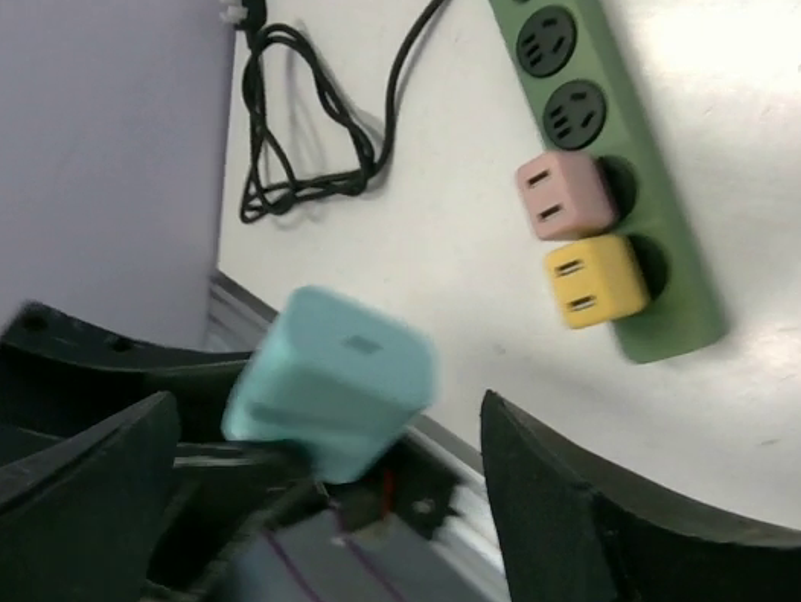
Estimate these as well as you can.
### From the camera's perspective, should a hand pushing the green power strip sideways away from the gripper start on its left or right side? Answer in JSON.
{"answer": "left"}

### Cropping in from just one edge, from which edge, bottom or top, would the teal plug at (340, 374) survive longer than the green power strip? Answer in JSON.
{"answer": "top"}

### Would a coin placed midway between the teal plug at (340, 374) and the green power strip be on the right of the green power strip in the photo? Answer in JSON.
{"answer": "no"}

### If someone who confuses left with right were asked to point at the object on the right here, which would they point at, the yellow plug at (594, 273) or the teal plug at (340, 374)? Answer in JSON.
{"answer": "the teal plug"}

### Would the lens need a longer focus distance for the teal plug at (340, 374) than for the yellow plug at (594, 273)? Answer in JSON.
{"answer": "no"}

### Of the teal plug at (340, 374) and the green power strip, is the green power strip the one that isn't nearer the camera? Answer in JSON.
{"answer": "yes"}

